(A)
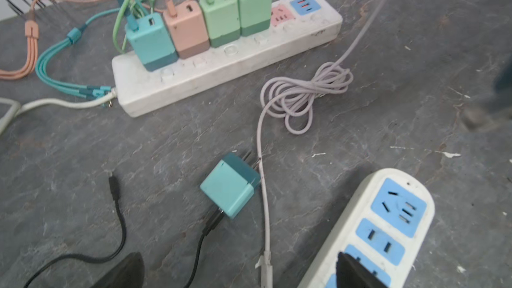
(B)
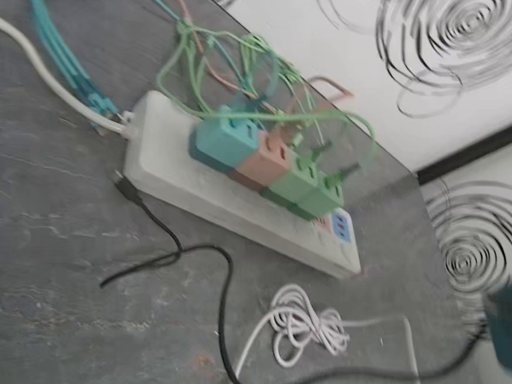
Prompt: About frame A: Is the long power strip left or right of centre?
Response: right

